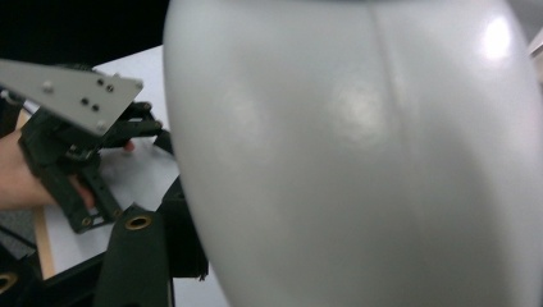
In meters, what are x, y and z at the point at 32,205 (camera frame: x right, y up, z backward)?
(-0.199, -0.043, -0.231)

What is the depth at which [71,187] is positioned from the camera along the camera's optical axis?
0.21 meters

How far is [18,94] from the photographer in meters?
0.16

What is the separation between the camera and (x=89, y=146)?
0.719 ft

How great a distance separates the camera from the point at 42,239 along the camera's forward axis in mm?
256

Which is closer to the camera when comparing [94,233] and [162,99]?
[94,233]

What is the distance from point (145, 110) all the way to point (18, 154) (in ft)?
0.34

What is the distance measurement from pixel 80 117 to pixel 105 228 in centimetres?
12.8

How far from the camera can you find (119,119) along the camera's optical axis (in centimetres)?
26.6

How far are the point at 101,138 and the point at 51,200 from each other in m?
0.07

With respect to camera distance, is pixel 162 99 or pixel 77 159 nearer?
pixel 77 159

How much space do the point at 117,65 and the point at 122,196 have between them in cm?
24.3

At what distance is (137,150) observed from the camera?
320 mm

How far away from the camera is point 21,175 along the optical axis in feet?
0.71

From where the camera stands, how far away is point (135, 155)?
316mm

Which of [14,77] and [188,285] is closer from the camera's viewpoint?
[14,77]

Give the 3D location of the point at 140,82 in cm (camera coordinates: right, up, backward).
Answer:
(-10.3, 5.7, -21.9)

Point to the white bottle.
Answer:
[359,166]
